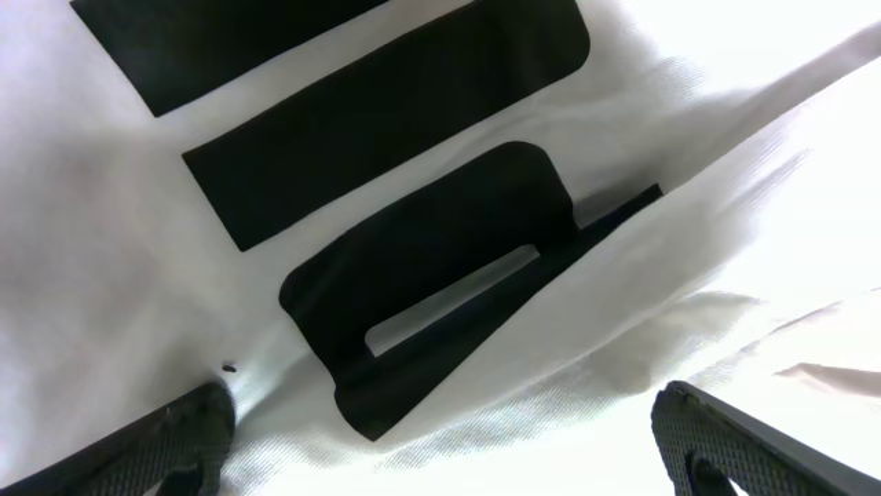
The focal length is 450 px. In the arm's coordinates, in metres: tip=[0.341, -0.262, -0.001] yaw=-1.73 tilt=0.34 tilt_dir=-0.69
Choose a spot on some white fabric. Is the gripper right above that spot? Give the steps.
White fabric: at (139, 302)
Going straight down, the gripper lands at: (437, 400)
Gap right in the image ≈ -0.060 m
Gap up in the image ≈ 0.023 m
Image right, in the arm's axes = (cos(yaw), sin(yaw)) = (cos(-1.73), sin(-1.73)) = (-0.159, -0.987)
Image up, in the arm's axes = (-sin(yaw), cos(yaw)) = (0.987, -0.159)
Move = gap right × image right + gap up × image up = -0.060 × (-0.159, -0.987) + 0.023 × (0.987, -0.159) = (0.032, 0.056) m
Target = tip + move = (0.341, -0.262) + (0.032, 0.056) = (0.373, -0.206) m
Distance to move = √(0.032² + 0.056²) = 0.064 m
Lined up (within 0.02 m)? 0.064 ≥ 0.02, so no
